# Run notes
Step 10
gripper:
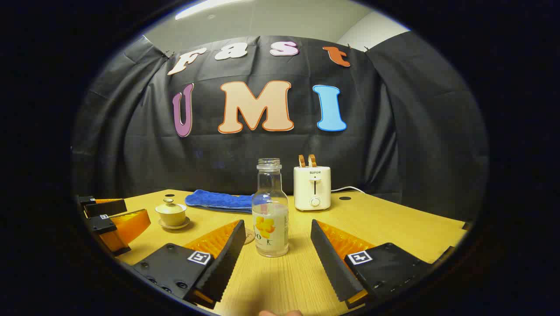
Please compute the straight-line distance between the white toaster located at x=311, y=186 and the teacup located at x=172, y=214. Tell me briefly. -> Looks like 43.9 centimeters.
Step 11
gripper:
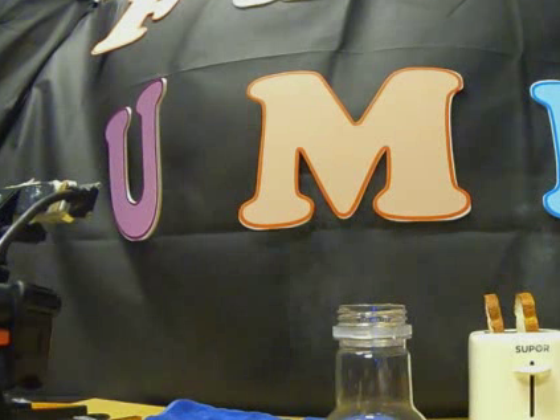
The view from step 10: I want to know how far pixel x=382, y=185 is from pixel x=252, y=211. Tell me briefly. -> About 82.8 centimeters apart.
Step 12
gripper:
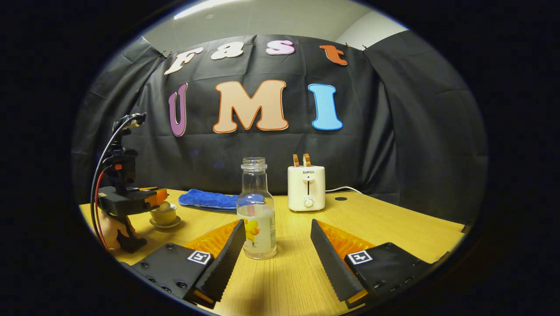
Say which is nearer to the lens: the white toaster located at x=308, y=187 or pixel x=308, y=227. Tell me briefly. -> Pixel x=308, y=227 is nearer the lens.
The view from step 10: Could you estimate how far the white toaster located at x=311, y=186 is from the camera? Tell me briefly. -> It's 46.6 centimeters away.
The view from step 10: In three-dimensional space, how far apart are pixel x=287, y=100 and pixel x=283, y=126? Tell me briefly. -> Best guess: 17.0 centimeters.
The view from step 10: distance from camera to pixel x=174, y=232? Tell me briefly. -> Depth: 24.4 centimeters.
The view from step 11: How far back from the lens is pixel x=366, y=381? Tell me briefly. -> Its depth is about 19.3 centimeters.
